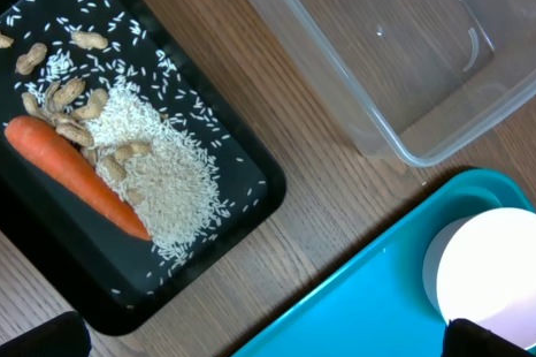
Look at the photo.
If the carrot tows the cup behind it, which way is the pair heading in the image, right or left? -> left
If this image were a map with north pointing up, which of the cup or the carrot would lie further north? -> the carrot
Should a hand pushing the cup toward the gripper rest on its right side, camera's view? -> yes
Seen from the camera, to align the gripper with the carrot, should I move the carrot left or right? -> right
